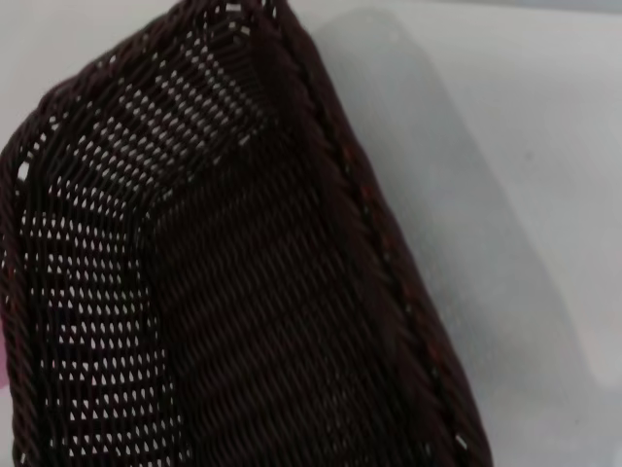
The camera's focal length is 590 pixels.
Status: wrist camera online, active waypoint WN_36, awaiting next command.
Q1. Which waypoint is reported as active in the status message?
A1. The active waypoint is reported as WN_36.

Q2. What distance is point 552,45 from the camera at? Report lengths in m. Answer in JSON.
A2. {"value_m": 0.321}

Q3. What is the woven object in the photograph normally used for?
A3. It is normally used for holding, storing or carrying items.

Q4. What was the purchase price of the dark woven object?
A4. The price cannot be determined from the photograph.

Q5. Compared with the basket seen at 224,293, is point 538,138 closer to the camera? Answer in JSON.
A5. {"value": true}

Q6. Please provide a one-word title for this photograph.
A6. Basket

